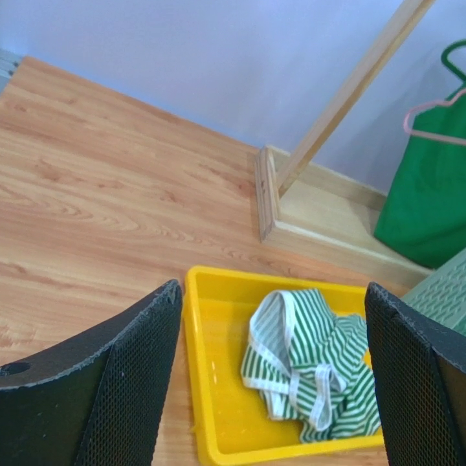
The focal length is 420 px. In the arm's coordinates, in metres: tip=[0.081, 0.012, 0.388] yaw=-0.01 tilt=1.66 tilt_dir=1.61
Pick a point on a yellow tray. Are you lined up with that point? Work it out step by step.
Yellow tray: pixel (241, 439)
Going straight down, the gripper lands: below the image
Error right in the image ≈ 0.170 m
Error up in the image ≈ 0.100 m
Image right, in the arm's axes = (cos(yaw), sin(yaw)) = (cos(-0.01), sin(-0.01)) = (1.000, -0.010)
Image up, in the arm's axes = (-sin(yaw), cos(yaw)) = (0.010, 1.000)
Move = error right * image right + error up * image up = 0.170 * (1.000, -0.010) + 0.100 * (0.010, 1.000) = (0.171, 0.098) m
New position = tip + move = (0.081, 0.012) + (0.171, 0.098) = (0.252, 0.110) m
Length of the move = sqrt(0.171^2 + 0.098^2) = 0.197 m
Lined up (within 0.02 m)? 0.197 >= 0.02, so no
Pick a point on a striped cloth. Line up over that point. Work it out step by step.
Striped cloth: pixel (308, 371)
Going straight down, the gripper lands: below the image
Error right in the image ≈ 0.223 m
Error up in the image ≈ 0.170 m
Image right, in the arm's axes = (cos(yaw), sin(yaw)) = (cos(-0.01), sin(-0.01)) = (1.000, -0.010)
Image up, in the arm's axes = (-sin(yaw), cos(yaw)) = (0.010, 1.000)
Move = error right * image right + error up * image up = 0.223 * (1.000, -0.010) + 0.170 * (0.010, 1.000) = (0.225, 0.168) m
New position = tip + move = (0.081, 0.012) + (0.225, 0.168) = (0.306, 0.180) m
Length of the move = sqrt(0.225^2 + 0.168^2) = 0.281 m
Lined up to begin with (within 0.02 m)? 0.281 >= 0.02, so no
